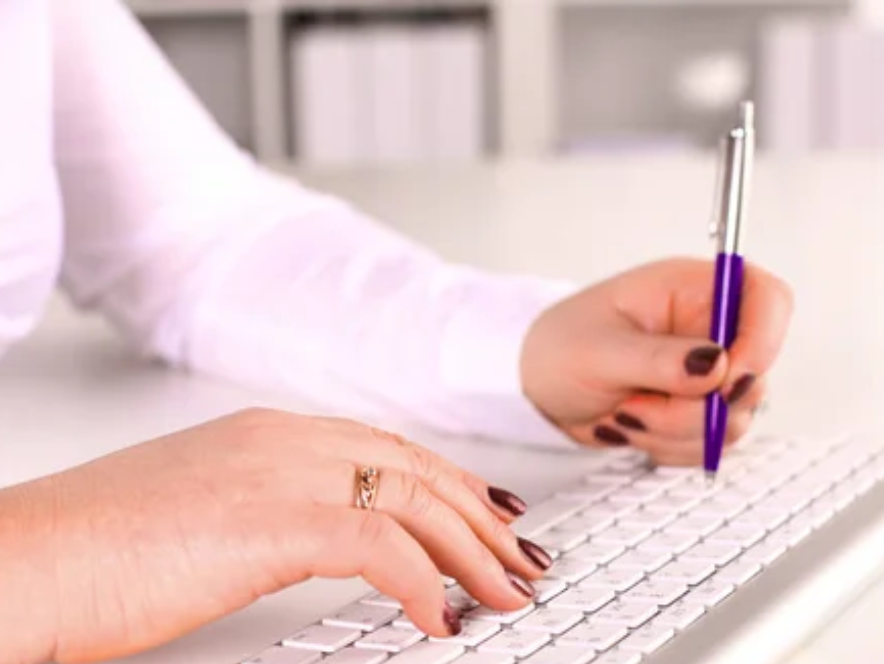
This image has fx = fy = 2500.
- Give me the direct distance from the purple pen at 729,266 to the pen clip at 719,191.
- Approximately 1.3 inches
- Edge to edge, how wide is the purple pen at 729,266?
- Approximately 0.3 inches
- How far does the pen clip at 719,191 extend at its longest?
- Approximately 1.5 inches
